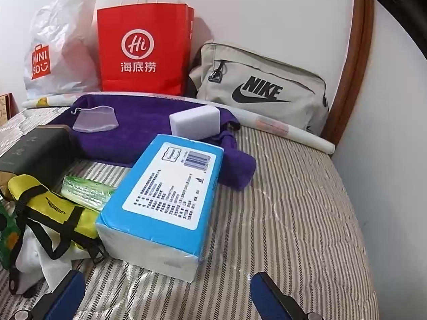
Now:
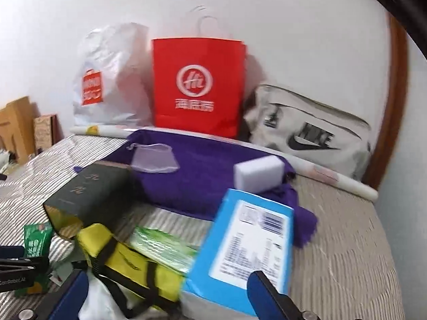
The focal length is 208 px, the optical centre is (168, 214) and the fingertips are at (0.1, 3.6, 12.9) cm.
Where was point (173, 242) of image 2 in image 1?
[97, 185]
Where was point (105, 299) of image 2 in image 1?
[34, 243]
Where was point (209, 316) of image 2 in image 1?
[129, 252]
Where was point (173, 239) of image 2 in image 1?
[98, 183]
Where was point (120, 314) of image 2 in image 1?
[45, 256]
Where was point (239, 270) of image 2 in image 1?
[153, 202]
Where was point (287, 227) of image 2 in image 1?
[213, 163]
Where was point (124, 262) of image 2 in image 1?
[49, 205]
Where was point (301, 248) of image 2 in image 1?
[240, 191]
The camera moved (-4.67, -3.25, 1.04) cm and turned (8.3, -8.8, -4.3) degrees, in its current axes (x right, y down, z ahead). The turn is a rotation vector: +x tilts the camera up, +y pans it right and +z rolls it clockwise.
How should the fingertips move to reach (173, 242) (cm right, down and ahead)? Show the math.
Match in image 1: (97, 185)
Lens distortion: too large to triangulate
Depth ≈ 21.4 cm
Right of the camera = (x − centre x) × depth ÷ focal length = (173 − 168) × 21.4 ÷ 208 = 0.5 cm
Down from the camera = (y − centre y) × depth ÷ focal length = (242 − 214) × 21.4 ÷ 208 = 2.9 cm
Offset = (right, down, depth) − fingertips = (0.5, 2.9, 21.4) − (0.1, 3.6, 12.9) = (0.4, -0.7, 8.5) cm
Would the fingertips close on that exact spot? no
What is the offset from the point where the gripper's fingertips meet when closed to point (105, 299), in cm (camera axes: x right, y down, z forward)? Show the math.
Match in image 1: (34, 243)
Lens distortion: too large to triangulate
Depth ≈ 16.6 cm
Right of the camera ≈ -5.5 cm
Down from the camera ≈ 7.5 cm
Offset = (right, down, depth) − fingertips = (-5.5, 7.5, 16.6) − (0.1, 3.6, 12.9) = (-5.6, 3.9, 3.7) cm
Would the fingertips close on that exact spot? no
